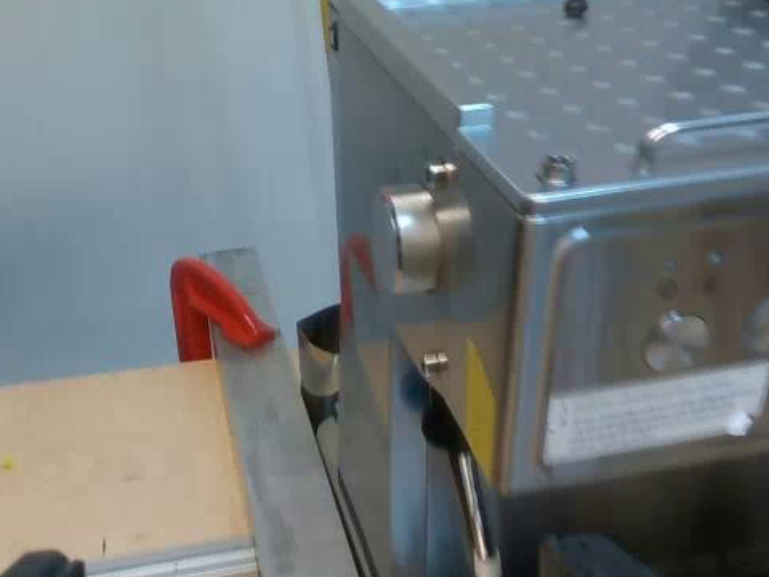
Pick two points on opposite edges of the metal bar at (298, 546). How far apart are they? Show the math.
Actual size ~ 4.9 cm
Endpoints: (259, 559), (343, 532)
Size in the image = sqrt((343 - 259)**2 + (559 - 532)**2) = 88 px
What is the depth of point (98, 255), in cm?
121.0
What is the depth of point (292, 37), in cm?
110.0
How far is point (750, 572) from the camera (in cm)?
49.3
